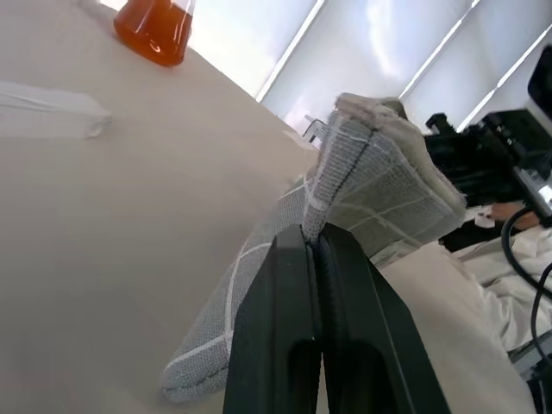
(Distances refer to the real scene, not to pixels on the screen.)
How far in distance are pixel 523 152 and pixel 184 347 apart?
0.202 meters

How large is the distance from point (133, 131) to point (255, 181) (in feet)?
0.366

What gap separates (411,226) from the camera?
112 mm

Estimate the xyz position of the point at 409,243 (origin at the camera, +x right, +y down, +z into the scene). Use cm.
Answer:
(4.7, 1.3, 12.4)

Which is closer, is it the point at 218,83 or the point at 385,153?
the point at 385,153

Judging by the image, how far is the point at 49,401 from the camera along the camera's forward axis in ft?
0.274

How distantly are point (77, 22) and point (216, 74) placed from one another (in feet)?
1.099

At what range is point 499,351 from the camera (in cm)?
33.1

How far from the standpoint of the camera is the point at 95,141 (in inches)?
8.01

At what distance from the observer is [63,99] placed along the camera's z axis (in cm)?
22.1

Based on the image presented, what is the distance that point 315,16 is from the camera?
4.591 ft

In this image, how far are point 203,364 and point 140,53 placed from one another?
472mm

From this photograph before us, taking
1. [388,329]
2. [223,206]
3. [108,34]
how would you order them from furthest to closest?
[108,34], [223,206], [388,329]

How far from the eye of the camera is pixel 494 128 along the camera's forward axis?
20.3 cm

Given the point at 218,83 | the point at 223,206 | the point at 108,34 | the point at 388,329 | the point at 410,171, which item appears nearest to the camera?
the point at 388,329

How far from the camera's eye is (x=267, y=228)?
0.127 meters

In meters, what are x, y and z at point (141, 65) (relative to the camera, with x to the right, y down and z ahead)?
(-0.169, -0.176, 0.414)

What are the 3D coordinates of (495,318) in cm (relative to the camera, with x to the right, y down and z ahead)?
(54.9, 27.9, 85.7)

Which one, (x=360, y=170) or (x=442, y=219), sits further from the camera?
(x=442, y=219)

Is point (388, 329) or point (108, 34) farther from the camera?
point (108, 34)

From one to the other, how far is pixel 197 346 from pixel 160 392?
0.015 metres

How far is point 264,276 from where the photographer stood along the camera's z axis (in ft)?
0.230

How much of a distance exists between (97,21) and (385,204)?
0.535 meters
